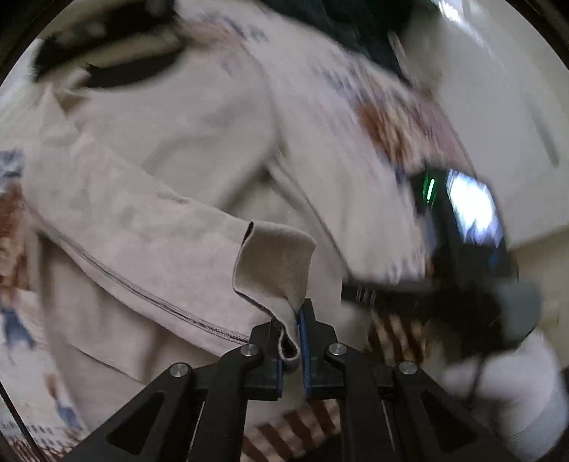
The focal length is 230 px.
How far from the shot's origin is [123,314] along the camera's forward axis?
0.482 feet

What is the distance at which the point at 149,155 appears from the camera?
0.659 ft

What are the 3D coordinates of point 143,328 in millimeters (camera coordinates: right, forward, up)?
(-116, 148, -78)

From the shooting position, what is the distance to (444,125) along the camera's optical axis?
46.2 cm

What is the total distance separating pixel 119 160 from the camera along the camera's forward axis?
17.9 centimetres

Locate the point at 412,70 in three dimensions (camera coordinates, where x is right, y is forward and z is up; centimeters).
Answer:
(38.5, 48.6, 50.0)

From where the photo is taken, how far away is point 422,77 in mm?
497

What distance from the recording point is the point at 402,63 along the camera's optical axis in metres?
0.481

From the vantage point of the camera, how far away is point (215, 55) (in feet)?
0.974

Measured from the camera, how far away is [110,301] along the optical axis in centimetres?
14.7

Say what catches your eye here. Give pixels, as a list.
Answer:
- black-and-white cloth (113,52)
- beige garment (277,268)
- white wall (492,86)
